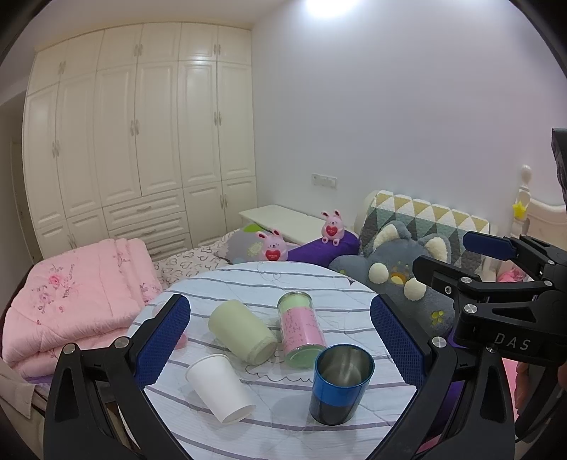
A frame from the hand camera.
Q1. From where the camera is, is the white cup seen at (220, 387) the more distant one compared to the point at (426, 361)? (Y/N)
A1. Y

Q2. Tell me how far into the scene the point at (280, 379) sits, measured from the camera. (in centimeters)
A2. I'd estimate 27.7 centimeters.

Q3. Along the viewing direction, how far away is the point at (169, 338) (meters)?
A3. Somewhere near 0.082 meters.

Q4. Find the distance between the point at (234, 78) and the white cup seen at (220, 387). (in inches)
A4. Around 93.2 inches.

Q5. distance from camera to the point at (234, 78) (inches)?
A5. The depth is 69.3 inches.

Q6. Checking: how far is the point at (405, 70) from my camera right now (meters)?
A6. 0.785 meters from the camera.

